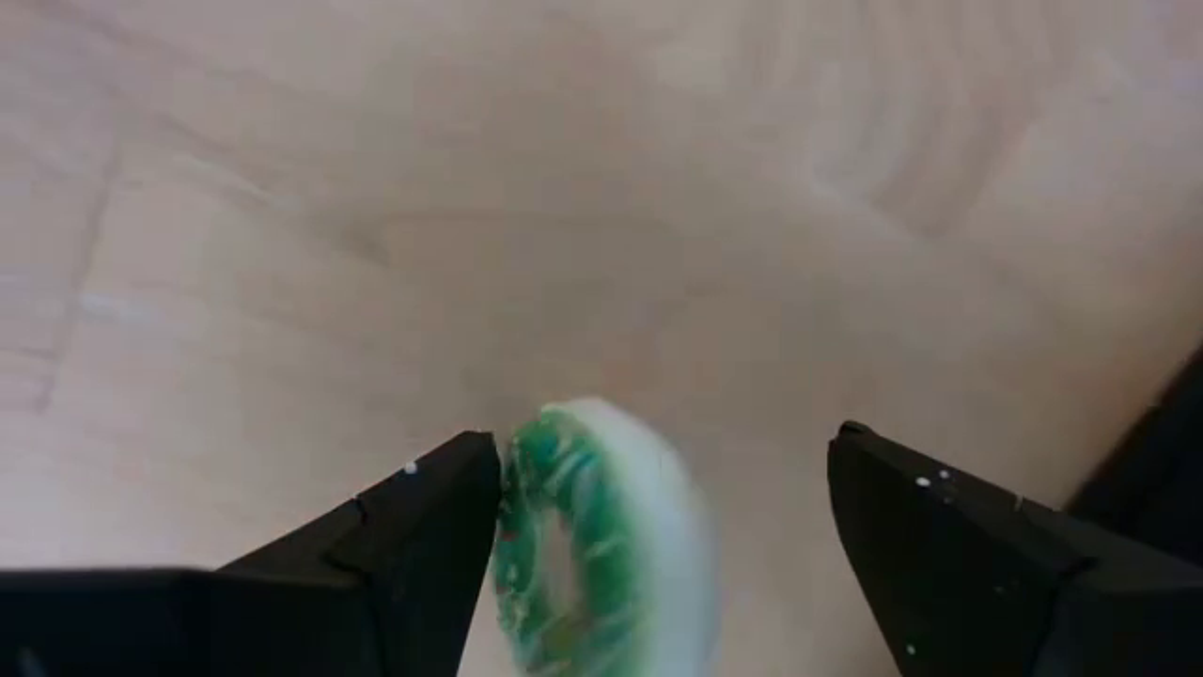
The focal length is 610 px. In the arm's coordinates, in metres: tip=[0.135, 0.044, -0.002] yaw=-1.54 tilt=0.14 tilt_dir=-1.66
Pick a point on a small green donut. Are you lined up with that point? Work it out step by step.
Small green donut: pixel (587, 542)
Where the gripper would land: (659, 436)
Offset right in the picture: about -0.015 m
Offset up in the picture: about -0.007 m
Picture right, in the arm's axes = (cos(yaw), sin(yaw)) = (cos(-1.54), sin(-1.54)) = (0.031, -1.000)
Picture up, in the arm's axes = (-sin(yaw), cos(yaw)) = (1.000, 0.031)
Move = offset right * picture right + offset up * picture up = -0.015 * (0.031, -1.000) + (-0.007) * (1.000, 0.031) = (-0.007, 0.015) m
New position = tip + move = (0.135, 0.044) + (-0.007, 0.015) = (0.128, 0.059) m
Length of the move = sqrt((-0.007)^2 + 0.015^2) = 0.017 m
Lined up (within 0.02 m)? 0.017 < 0.02, so yes
